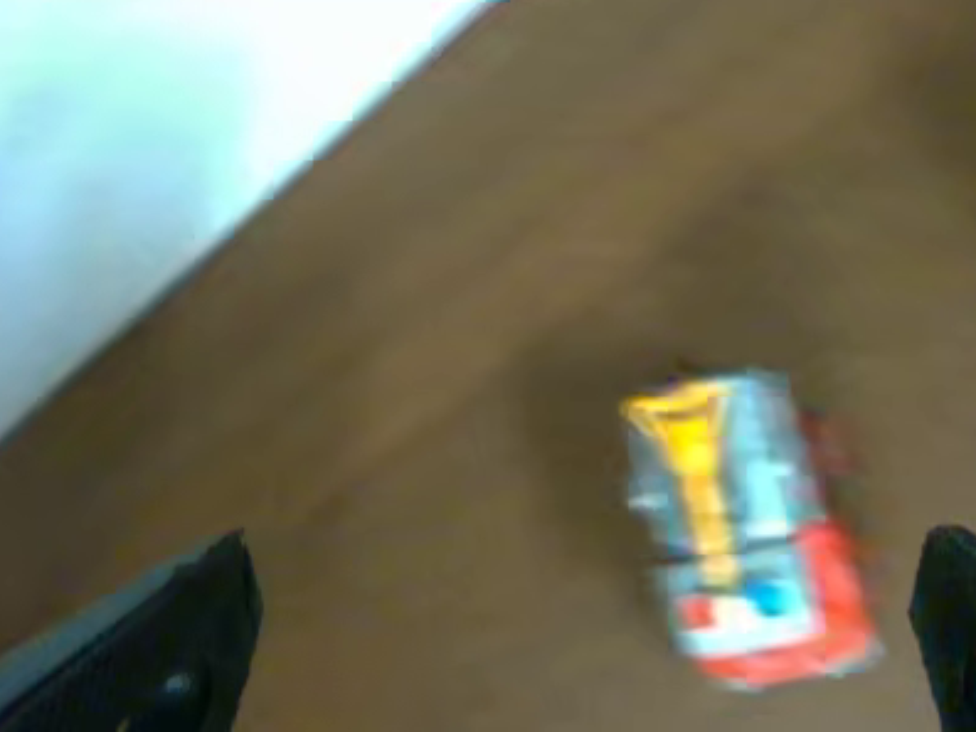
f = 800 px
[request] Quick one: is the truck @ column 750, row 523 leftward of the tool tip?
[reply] No
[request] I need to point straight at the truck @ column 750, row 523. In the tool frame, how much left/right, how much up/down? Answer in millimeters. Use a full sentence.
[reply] To line the gripper up with the truck @ column 750, row 523 in its own frame, it should move 48 mm to the right and 94 mm down.
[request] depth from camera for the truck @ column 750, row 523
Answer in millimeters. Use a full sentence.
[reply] The camera is separated from the truck @ column 750, row 523 by 237 mm.
